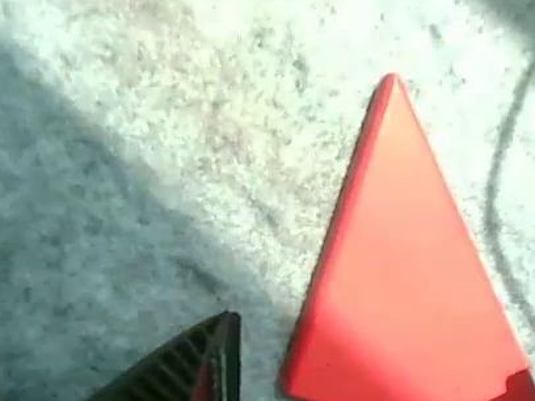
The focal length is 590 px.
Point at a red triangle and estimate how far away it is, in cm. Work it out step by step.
Pixel: (404, 343)
Endpoints: (286, 362), (484, 271)
Apparent size = sqrt((484 - 286)^2 + (362 - 271)^2) = 218 px
Real size ≈ 4.8 cm
Depth = focal length * real size / apparent size = 590 * 4.8 / 218 = 13.0 cm
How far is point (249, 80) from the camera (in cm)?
12.4
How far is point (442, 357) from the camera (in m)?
0.13
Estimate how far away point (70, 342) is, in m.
0.12
